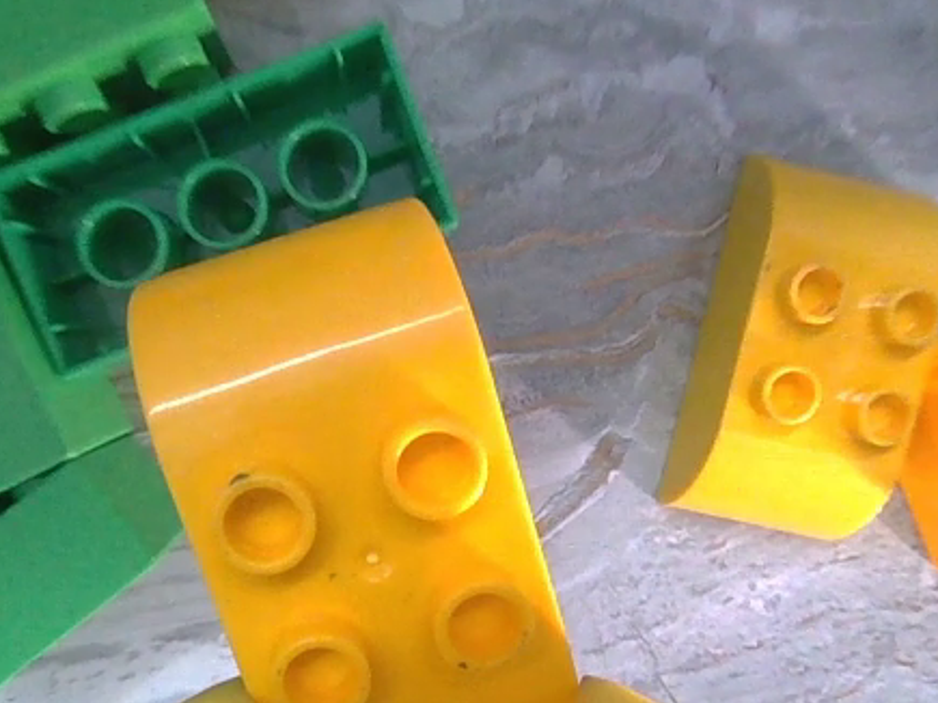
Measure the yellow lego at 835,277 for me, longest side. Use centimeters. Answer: Approximately 5.9cm
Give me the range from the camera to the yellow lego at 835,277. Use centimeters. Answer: Approximately 12.9cm
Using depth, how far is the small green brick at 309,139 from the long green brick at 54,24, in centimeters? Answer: Approximately 3.7cm
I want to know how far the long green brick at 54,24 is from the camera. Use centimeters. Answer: Approximately 11.3cm
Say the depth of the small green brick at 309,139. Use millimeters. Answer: Approximately 125mm
